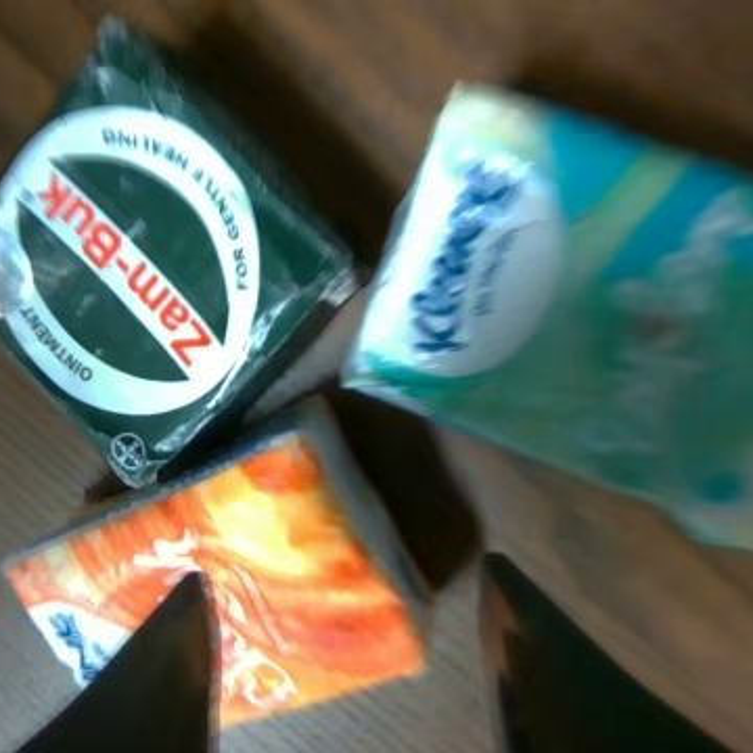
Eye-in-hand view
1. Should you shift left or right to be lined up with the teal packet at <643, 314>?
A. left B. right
B
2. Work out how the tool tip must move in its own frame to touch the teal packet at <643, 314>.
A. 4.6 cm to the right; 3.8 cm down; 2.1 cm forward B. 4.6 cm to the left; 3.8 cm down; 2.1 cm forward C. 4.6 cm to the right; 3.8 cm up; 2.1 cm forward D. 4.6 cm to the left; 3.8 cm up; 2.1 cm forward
C
